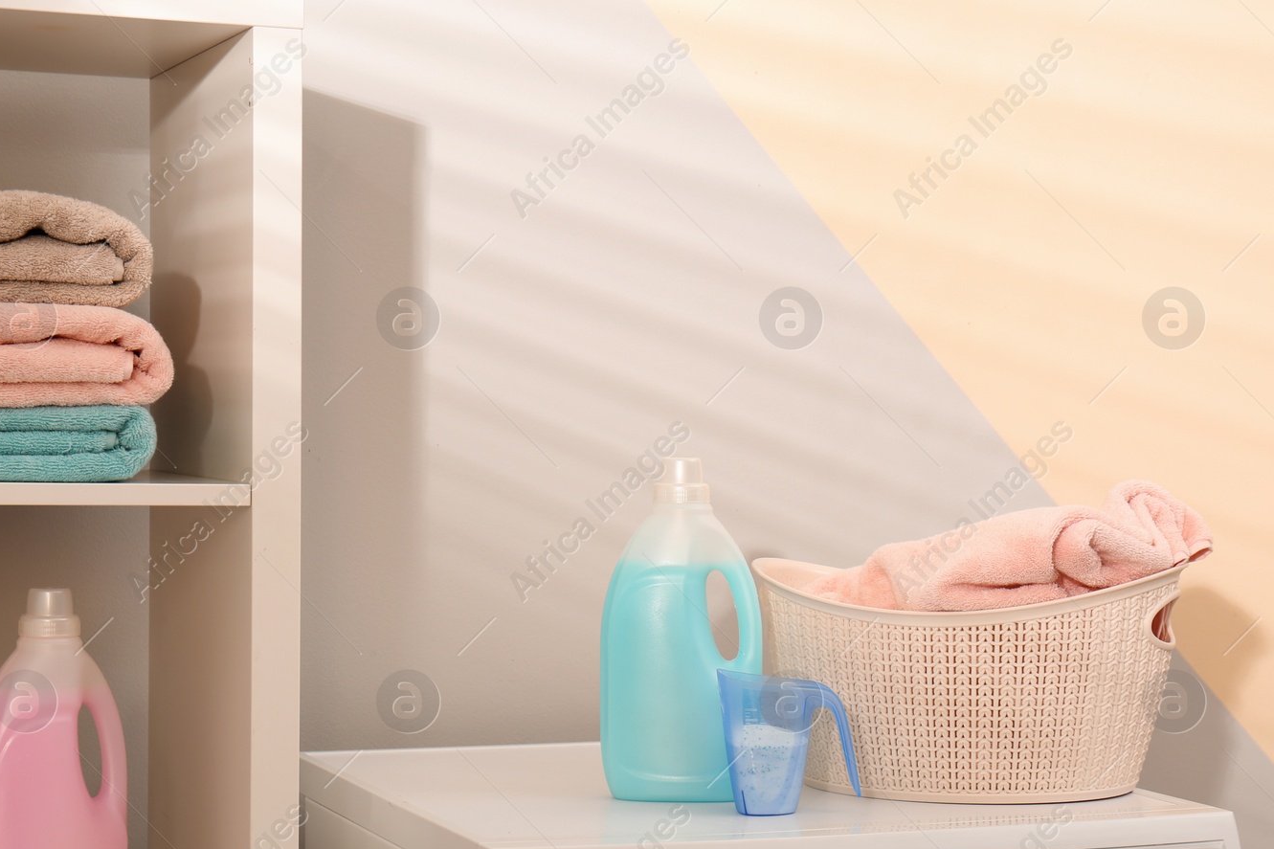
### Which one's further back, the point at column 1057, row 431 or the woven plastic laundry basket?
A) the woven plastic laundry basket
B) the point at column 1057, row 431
B

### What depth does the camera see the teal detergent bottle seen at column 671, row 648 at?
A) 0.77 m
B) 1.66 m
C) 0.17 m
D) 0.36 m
B

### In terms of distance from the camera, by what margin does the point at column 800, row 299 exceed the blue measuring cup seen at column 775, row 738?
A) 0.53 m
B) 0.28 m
A

